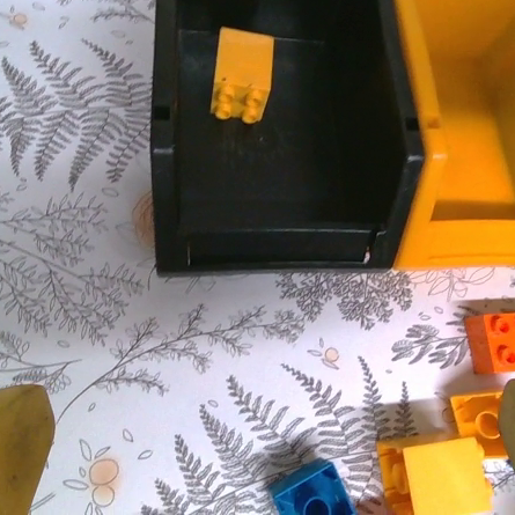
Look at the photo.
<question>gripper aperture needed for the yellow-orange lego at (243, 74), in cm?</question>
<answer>Maybe 3.1 centimetres.</answer>
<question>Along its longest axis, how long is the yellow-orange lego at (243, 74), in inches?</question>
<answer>I'd say 1.9 inches.</answer>
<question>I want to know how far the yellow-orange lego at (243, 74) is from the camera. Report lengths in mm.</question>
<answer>Maybe 251 millimetres.</answer>
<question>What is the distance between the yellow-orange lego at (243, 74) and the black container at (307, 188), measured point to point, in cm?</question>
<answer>About 7.4 centimetres apart.</answer>
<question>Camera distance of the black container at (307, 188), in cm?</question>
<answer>The black container at (307, 188) sits about 27.1 centimetres away.</answer>
